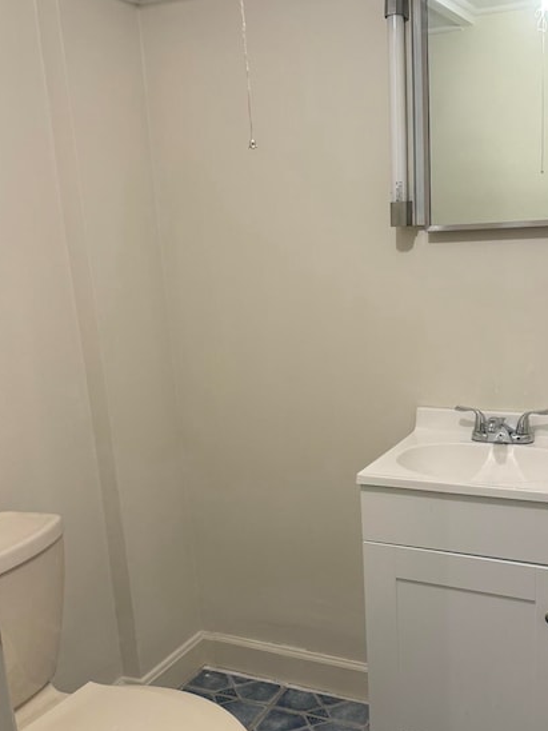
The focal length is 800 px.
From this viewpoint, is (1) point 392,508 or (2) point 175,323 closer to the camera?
(1) point 392,508

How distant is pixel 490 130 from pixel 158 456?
1.36m

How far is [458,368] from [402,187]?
19.6 inches

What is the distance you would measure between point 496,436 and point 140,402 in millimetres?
1070

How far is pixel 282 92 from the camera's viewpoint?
2.27m

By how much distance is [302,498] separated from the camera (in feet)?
8.02

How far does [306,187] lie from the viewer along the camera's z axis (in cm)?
229

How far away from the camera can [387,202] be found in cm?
218

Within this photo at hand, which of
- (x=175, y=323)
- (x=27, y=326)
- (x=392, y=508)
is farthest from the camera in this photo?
(x=175, y=323)

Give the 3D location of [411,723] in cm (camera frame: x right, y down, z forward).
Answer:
(34, 89, 190)

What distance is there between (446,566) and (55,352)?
1.20 metres

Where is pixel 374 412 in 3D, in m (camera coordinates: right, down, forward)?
(0.29, 0.14, 2.29)

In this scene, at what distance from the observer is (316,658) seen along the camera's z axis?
8.16 feet

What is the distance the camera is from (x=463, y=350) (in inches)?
83.9

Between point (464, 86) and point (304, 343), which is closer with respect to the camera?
point (464, 86)

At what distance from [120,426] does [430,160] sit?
1.14m

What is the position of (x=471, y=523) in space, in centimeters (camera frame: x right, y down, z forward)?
(44, 35, 175)

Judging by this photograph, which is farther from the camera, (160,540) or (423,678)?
(160,540)

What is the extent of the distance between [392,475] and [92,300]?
1.00m

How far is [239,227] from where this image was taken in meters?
2.41

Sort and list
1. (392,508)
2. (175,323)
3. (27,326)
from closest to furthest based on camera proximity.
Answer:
(392,508), (27,326), (175,323)

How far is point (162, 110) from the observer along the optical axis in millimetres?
2463

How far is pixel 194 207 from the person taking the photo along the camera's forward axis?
2.47m
